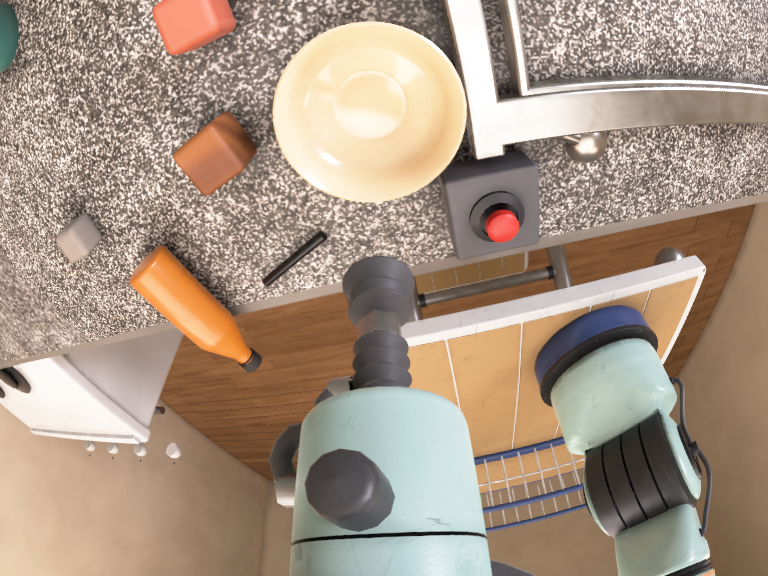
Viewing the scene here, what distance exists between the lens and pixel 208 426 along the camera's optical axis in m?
2.600

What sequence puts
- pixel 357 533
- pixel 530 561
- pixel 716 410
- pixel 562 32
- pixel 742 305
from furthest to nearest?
pixel 530 561 → pixel 716 410 → pixel 742 305 → pixel 562 32 → pixel 357 533

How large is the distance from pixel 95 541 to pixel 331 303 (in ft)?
6.958

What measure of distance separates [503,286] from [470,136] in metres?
0.668

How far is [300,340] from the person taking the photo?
1873 millimetres

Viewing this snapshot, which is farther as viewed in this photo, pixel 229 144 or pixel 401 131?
pixel 401 131

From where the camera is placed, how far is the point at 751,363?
1.488 metres

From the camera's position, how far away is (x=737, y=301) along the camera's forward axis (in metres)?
1.615

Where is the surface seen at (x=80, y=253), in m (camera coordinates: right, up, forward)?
(-0.364, 0.041, 0.327)

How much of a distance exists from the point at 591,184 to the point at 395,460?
0.394 m

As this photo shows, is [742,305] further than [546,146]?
Yes

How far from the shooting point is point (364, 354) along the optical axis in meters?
0.094

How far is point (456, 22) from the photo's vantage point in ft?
0.737

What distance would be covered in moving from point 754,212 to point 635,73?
2.251 m

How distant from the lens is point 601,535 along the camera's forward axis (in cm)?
224.5

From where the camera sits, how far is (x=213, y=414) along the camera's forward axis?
2452mm

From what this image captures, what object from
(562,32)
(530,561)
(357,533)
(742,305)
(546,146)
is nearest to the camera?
(357,533)

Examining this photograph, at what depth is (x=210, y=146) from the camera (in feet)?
0.849

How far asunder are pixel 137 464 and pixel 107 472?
0.937ft

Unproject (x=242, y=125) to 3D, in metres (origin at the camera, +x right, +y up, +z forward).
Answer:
(-0.132, 0.151, 0.297)

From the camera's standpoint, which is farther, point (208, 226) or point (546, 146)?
point (208, 226)

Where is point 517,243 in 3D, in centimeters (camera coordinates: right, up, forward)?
(13.5, 4.5, 34.7)

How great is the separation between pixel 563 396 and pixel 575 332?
0.075m
